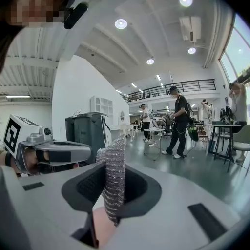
Query: How far from the camera would you say the spot at pixel (95, 84) is?
A: 25.2 feet
B: 14.6 feet
C: 8.5 feet
Result: C
Query: What's the camera's distance to the spot at pixel (109, 92)?
A: 10.5 feet
B: 19.2 feet
C: 5.8 feet
Result: A
Query: Camera-to-spot at pixel (161, 153) range?
A: 1.8 feet
B: 5.9 feet
C: 3.3 feet
Result: B
